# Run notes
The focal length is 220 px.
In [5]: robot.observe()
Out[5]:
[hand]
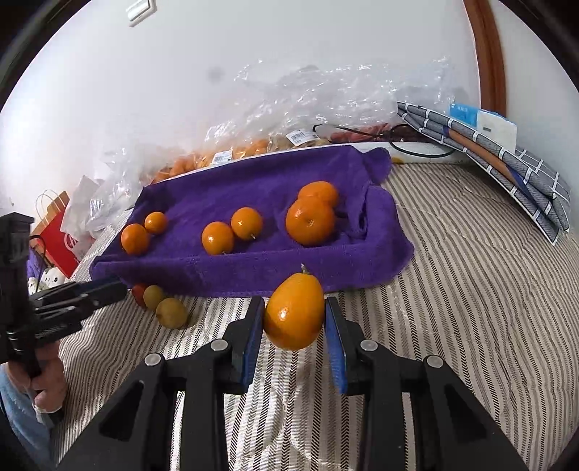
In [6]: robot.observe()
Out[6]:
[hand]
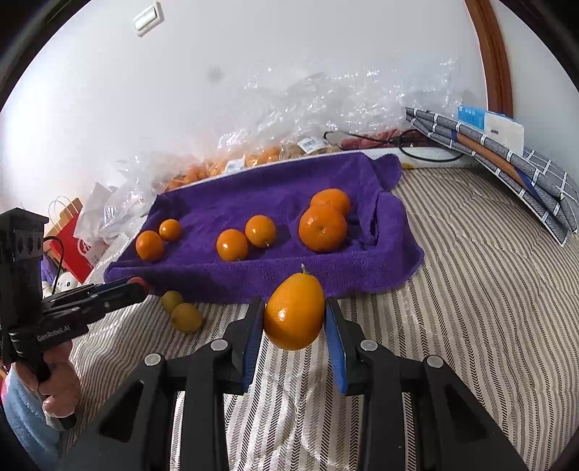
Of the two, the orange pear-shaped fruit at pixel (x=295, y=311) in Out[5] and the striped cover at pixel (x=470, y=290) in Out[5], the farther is the striped cover.
